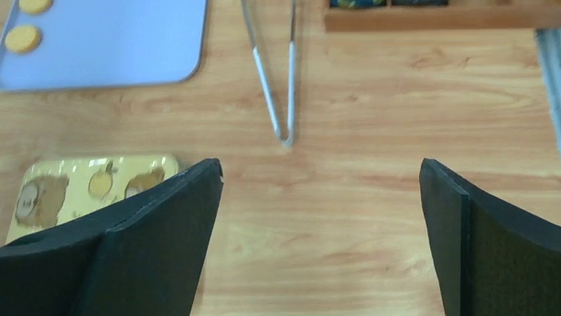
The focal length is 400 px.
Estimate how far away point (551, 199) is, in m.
0.475
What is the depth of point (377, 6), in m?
0.538
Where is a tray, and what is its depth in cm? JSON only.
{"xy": [121, 23], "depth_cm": 59.6}
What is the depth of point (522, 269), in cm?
7.0
